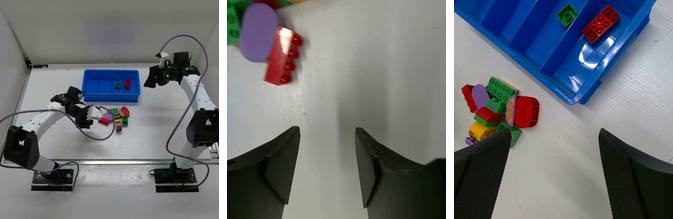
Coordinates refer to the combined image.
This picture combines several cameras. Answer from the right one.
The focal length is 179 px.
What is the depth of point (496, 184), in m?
0.12
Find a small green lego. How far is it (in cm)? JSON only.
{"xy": [567, 15], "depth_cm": 32.9}
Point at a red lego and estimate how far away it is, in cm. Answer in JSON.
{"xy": [601, 23], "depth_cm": 30.4}
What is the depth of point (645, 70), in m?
0.31
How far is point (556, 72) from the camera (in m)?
0.35
